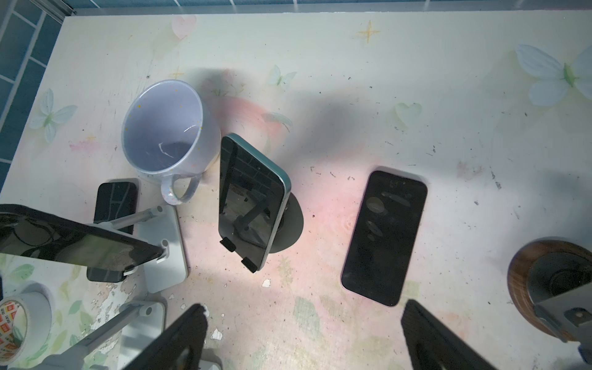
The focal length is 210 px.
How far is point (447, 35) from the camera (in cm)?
29.3
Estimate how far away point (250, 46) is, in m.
0.350
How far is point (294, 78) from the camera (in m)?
0.325
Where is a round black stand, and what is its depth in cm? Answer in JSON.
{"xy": [293, 224], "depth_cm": 28.8}
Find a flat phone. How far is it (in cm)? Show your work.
Location: (384, 236)
Opposite edges: (354, 230), (413, 246)
Apparent span = √((413 − 354)² + (246 − 230)²) = 61 px
Actual span ≈ 7.1 cm
Distance from the camera = focal length × actual span / apparent span = 210 × 7.1 / 61 = 24.4 cm
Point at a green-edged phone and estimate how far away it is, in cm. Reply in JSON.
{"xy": [251, 198], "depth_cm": 18.8}
